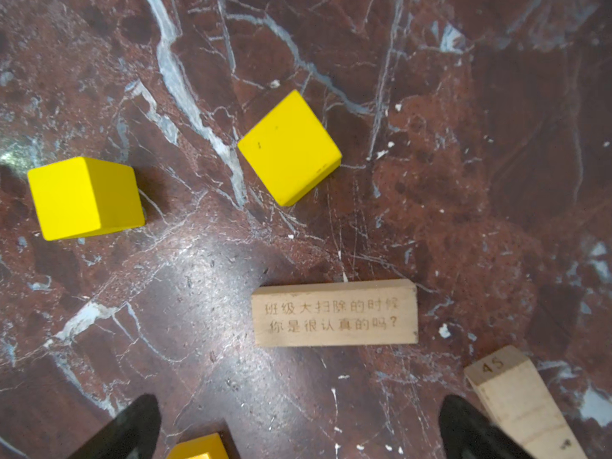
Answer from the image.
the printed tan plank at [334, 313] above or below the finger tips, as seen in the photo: above
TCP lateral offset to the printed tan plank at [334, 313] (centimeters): right by 1.9
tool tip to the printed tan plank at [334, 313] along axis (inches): 1.7
